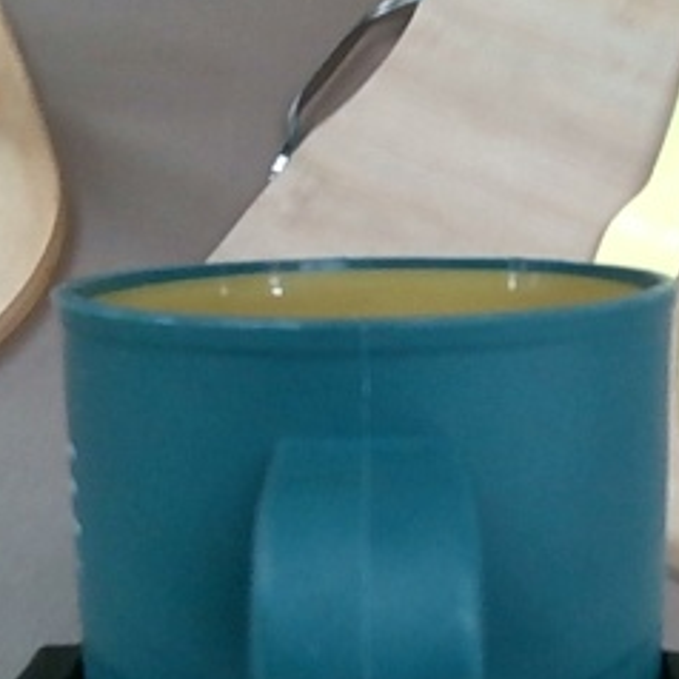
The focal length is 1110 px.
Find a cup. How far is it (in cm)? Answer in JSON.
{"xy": [366, 529], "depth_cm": 9.7}
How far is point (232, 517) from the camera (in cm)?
10.9
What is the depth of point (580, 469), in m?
0.115
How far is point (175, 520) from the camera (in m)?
0.112
